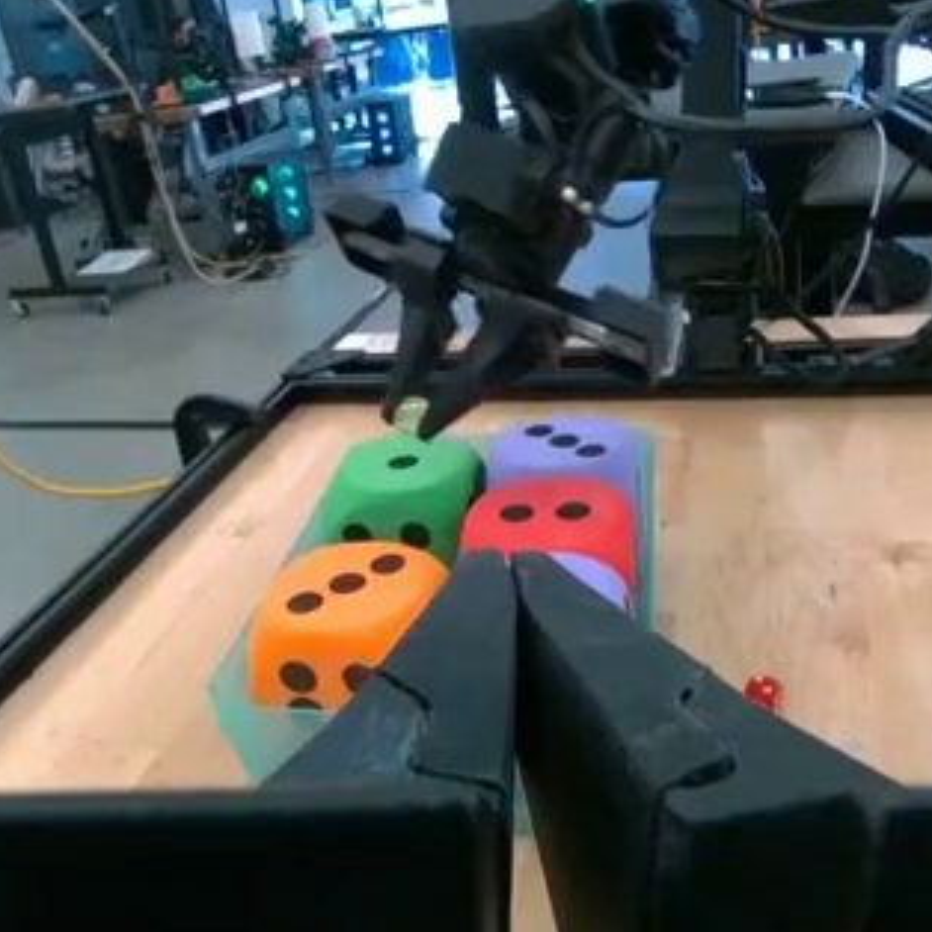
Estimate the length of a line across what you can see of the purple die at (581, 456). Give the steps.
True size ≈ 8.2 cm
Edge pixels: (495, 445), (642, 465)
Apparent size = √((642 − 495)² + (465 − 445)²) = 148 px
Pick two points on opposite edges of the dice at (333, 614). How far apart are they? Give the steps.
True size ≈ 9.4 cm
Edge pixels: (258, 706), (391, 543)
Apparent size = √((391 − 258)² + (706 − 543)²) = 210 px
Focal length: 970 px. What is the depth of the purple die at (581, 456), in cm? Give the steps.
Distance = focal length × true size / apparent size = 970 × 8.2 / 148 = 53.7 cm
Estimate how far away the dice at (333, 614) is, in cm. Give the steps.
Distance = focal length × true size / apparent size = 970 × 9.4 / 210 = 43.4 cm
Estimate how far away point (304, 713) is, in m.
0.404
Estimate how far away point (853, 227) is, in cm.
103.9
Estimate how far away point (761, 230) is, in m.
0.705
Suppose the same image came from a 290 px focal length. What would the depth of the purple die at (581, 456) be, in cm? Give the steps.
Distance = focal length × true size / apparent size = 290 × 8.2 / 148 = 16.1 cm
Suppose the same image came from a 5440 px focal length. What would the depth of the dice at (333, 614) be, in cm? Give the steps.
Distance = focal length × true size / apparent size = 5440 × 9.4 / 210 = 243.5 cm
